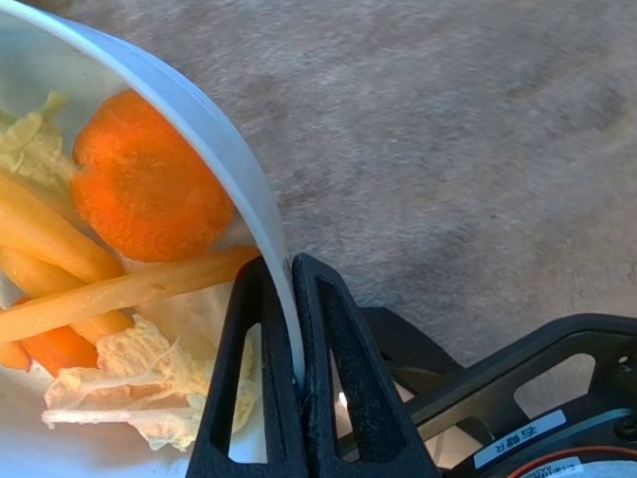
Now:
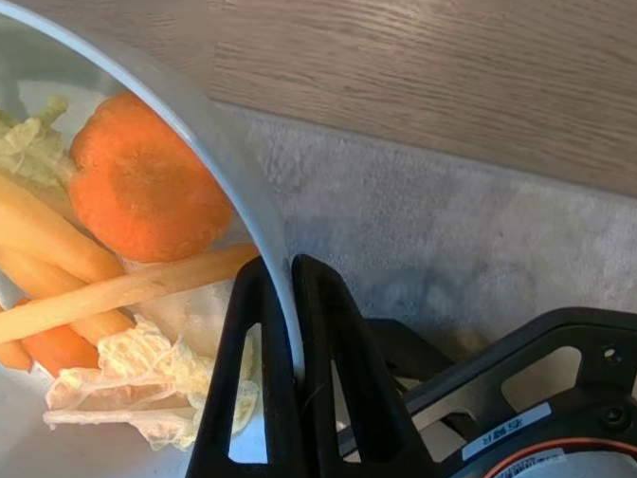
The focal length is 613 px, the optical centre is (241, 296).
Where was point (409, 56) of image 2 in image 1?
out of view
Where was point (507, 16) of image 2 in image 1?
out of view
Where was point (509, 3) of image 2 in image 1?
out of view
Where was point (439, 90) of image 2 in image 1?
out of view
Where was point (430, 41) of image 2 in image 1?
out of view
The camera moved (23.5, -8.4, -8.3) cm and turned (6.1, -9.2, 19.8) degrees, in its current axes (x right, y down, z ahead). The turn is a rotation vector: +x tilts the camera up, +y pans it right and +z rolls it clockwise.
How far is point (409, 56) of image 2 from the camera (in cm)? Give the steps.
Match in image 1: out of view, so can't triangulate
Estimated depth ≈ 68.7 cm
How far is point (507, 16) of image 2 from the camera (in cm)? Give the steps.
Match in image 1: out of view, so can't triangulate
Estimated depth ≈ 65.6 cm
